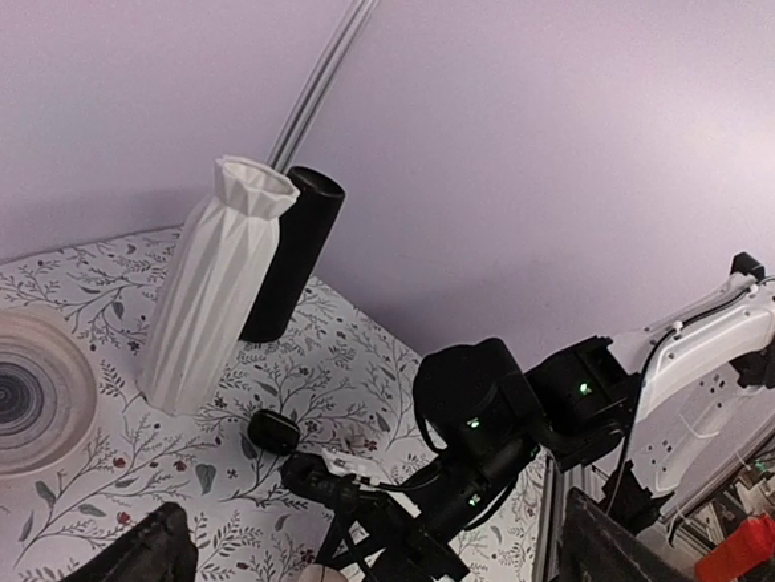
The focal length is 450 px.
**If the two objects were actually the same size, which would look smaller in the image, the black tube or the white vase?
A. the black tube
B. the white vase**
A.

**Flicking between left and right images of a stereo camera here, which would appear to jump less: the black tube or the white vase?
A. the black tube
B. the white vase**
A.

